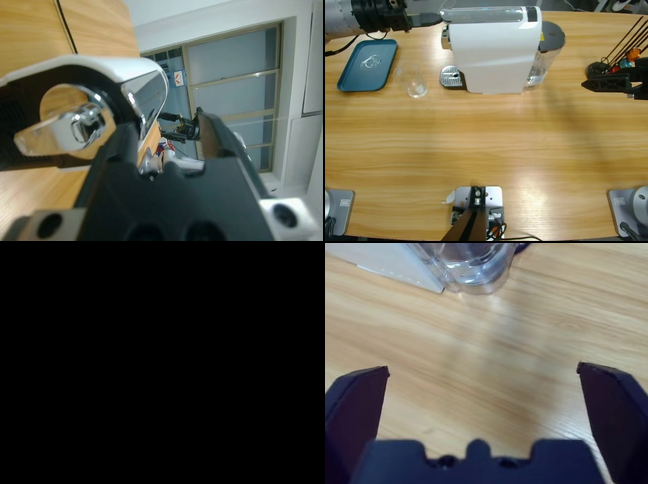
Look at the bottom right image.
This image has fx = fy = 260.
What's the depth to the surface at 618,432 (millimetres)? 88
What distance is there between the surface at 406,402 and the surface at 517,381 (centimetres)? 12.9
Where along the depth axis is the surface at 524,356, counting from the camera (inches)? 10.6
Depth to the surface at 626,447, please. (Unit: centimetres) 8.2
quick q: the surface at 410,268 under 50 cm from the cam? yes
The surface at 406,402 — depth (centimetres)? 28.8
